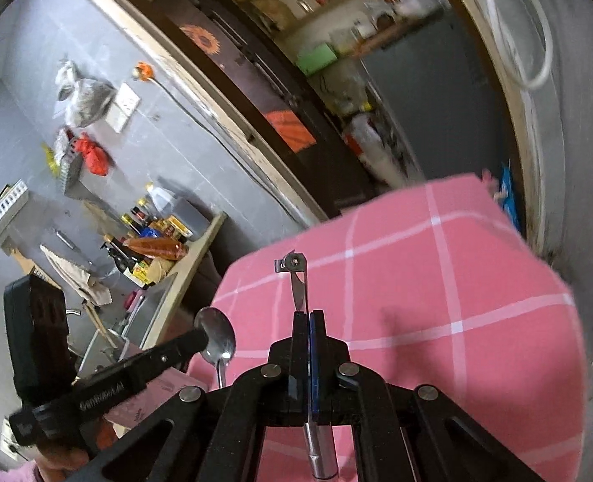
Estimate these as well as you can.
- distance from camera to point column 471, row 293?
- 0.162 meters
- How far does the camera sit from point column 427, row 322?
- 0.178 meters
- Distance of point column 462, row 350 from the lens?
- 0.143 meters
